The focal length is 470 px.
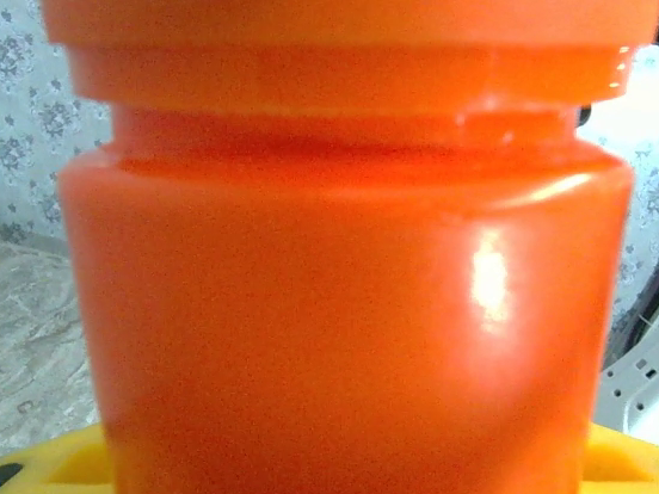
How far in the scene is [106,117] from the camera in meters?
0.617

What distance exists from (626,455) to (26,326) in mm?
586

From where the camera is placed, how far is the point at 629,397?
1.190 feet

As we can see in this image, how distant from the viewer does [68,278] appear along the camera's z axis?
0.602 meters

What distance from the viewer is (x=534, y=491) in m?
0.054

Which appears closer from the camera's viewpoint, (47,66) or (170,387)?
(170,387)

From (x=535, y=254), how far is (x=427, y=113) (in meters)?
0.018

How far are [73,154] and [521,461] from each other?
71.3cm

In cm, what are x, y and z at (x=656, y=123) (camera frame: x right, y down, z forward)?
(41.5, -15.7, 57.8)

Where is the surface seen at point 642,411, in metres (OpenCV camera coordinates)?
(0.243, 0.127, 0.354)

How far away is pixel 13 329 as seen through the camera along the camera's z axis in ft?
1.660

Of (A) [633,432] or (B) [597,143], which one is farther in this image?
(B) [597,143]

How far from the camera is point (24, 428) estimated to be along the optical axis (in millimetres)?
413

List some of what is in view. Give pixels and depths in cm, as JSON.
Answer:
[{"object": "orange plastic bottle", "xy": [348, 352], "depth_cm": 4.6}]

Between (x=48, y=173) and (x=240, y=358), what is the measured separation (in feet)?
2.393

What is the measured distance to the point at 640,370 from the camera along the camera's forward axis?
0.366m

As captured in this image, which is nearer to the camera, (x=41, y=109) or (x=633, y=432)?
(x=633, y=432)

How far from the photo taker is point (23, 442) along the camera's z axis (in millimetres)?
402
